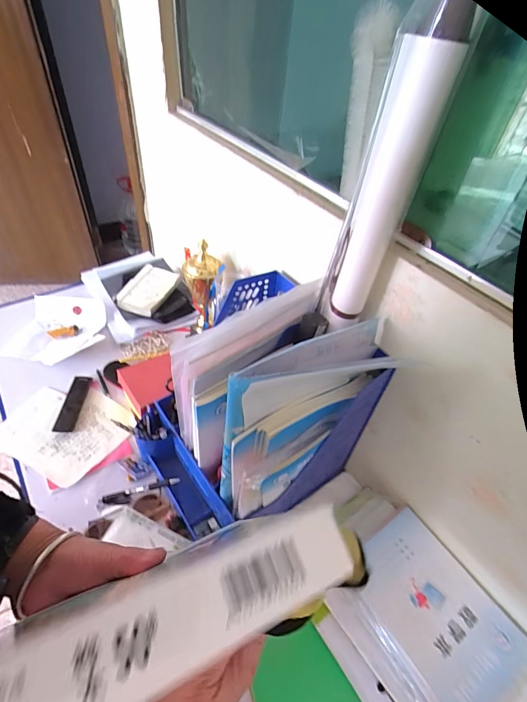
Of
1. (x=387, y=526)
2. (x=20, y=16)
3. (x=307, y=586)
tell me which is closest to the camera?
(x=307, y=586)

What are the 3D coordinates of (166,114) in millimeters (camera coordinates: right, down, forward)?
(-202, -492, 746)

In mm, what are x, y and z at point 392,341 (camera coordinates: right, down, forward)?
(173, -12, 479)

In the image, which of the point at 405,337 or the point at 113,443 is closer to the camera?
the point at 405,337

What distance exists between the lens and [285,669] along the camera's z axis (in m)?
0.468

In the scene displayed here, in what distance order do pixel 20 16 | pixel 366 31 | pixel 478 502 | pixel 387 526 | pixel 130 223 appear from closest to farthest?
1. pixel 366 31
2. pixel 478 502
3. pixel 387 526
4. pixel 20 16
5. pixel 130 223

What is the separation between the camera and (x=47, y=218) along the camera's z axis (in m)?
1.535

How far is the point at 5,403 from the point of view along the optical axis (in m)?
0.710

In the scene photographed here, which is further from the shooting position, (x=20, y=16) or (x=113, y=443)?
(x=20, y=16)

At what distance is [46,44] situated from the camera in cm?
106.3

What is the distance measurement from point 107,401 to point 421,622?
2.112 feet

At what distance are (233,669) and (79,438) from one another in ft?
1.859

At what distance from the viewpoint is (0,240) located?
1567mm

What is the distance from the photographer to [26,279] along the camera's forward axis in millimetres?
1697

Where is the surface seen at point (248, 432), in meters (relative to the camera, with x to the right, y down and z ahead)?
(-0.018, 0.098, 0.427)

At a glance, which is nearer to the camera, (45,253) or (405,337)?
(405,337)

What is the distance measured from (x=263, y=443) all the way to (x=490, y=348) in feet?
0.881

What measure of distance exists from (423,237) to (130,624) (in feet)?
1.502

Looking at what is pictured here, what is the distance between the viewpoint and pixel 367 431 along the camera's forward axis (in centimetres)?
58.7

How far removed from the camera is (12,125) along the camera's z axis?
1281mm

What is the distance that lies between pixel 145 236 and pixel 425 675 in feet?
3.750

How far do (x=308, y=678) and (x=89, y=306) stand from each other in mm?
827

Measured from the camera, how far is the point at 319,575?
15.7cm
